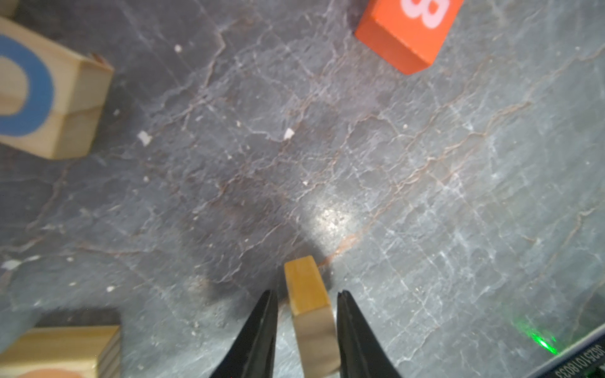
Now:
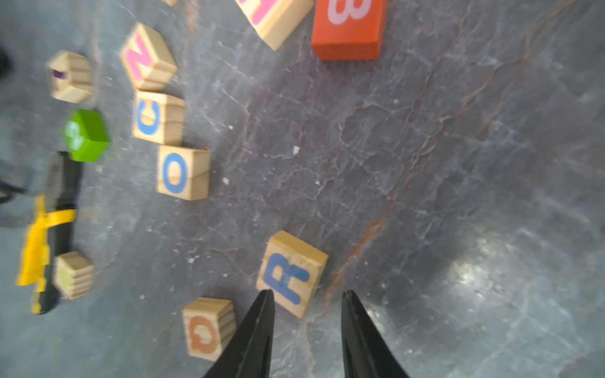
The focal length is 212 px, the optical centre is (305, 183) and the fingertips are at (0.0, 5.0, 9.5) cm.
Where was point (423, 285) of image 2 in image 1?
[372, 291]
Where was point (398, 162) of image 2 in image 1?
[388, 184]
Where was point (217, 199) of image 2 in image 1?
[116, 165]
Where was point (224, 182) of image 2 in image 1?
[141, 139]
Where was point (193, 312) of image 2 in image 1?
[27, 365]
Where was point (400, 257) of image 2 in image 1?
[363, 268]
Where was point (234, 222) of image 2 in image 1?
[150, 210]
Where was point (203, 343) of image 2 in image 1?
out of view
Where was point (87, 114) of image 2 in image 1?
out of view
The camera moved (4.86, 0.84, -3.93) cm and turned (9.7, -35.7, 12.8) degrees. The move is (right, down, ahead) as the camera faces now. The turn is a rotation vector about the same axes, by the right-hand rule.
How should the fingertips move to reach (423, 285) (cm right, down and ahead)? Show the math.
In image 1: (372, 291)
Lens distortion: small
Without the rotation = (372, 291) rotated by (-9.7, 35.7, -12.8) degrees = (689, 390)
Shift in x = 689 − 423 = 266 px
Pixels from centre = 689 − 305 = 384 px
Depth = (focal length × move right − pixels from centre × move ahead) ÷ shift = (212 × 4.86 − 384 × (-3.93)) ÷ 266 = (1030.32 − (-1509.12)) ÷ 266 = 2539.44 ÷ 266 = 9.5 cm
Right of the camera ≈ 5.3 cm
Down from the camera ≈ 4.3 cm
From the fingertips = (right, down, depth) − fingertips = (5.3, 4.3, 9.5) − (0.0, 5.0, 9.5) = (5.3, -0.7, 0.0) cm
If I closed now, would that point be between the fingertips? no
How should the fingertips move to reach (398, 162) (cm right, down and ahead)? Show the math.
In image 1: (388, 184)
Lens distortion: small
Without the rotation = (388, 184) rotated by (-9.7, 35.7, -12.8) degrees = (635, 181)
Shift in x = 635 − 398 = 237 px
Pixels from centre = 635 − 305 = 330 px
Depth = (focal length × move right − pixels from centre × move ahead) ÷ shift = (212 × 4.86 − 330 × (-3.93)) ÷ 237 = (1030.32 − (-1296.9)) ÷ 237 = 2327.22 ÷ 237 = 9.8 cm
Right of the camera = (x − centre x) × depth ÷ focal length = (398 − 305) × 9.8 ÷ 212 = 4.3 cm
Down from the camera = (y − centre y) × depth ÷ focal length = (162 − 183) × 9.8 ÷ 212 = -1.0 cm
From the fingertips = (right, down, depth) − fingertips = (4.3, -1.0, 9.8) − (0.0, 5.0, 9.5) = (4.3, -6.0, 0.3) cm
If I closed now, would that point be between the fingertips? no
